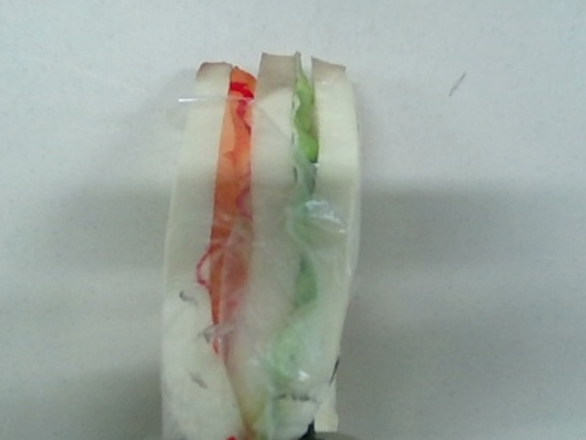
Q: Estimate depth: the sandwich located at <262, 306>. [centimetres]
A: 12.5 cm.
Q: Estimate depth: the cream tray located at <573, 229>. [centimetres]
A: 22.4 cm.
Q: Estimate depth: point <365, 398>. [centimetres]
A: 22.4 cm.
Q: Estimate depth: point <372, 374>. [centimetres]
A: 22.2 cm.
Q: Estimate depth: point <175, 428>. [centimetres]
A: 11.7 cm.
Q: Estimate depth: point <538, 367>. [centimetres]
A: 23.2 cm.
